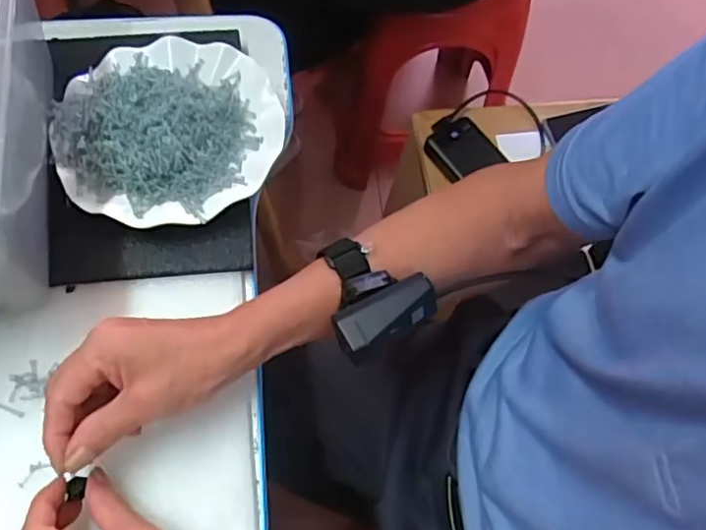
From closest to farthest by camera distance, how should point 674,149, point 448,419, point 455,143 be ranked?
point 674,149 → point 448,419 → point 455,143

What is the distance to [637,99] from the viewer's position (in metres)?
0.34

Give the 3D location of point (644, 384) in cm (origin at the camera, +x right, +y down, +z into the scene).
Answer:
(13.6, 5.6, 28.7)

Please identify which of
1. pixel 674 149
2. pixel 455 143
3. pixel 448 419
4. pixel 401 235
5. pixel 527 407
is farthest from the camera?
pixel 455 143

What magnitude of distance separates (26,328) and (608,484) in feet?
1.29

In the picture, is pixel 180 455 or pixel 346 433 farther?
pixel 346 433

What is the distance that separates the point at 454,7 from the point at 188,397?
0.76 meters

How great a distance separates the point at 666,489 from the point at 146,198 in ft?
1.26

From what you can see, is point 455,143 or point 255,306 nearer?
point 255,306

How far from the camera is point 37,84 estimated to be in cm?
48.4

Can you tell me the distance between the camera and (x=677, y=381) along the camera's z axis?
10.33 inches

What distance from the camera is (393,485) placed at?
0.53 metres

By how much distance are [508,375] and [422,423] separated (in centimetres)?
14.6

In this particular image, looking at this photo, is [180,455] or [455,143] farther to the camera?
[455,143]

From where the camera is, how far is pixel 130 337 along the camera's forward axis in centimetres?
36.3

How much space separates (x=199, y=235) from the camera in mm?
471

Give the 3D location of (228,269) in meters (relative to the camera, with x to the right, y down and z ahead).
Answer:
(-0.098, 0.004, 0.467)

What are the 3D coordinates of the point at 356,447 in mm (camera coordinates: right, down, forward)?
(3, 177, 582)

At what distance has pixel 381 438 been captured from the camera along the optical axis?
58.1 cm

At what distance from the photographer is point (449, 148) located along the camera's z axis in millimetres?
763

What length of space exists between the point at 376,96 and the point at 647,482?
2.891 ft

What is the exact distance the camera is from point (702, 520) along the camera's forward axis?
0.797 ft

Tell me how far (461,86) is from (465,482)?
1.23 m
